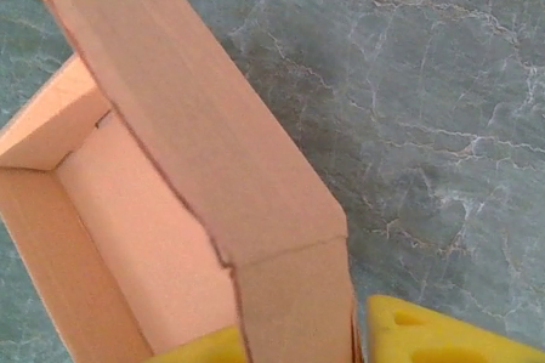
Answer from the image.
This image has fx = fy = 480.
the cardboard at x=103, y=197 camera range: 224 millimetres
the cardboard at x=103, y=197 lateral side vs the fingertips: left
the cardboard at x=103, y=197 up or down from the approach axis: down
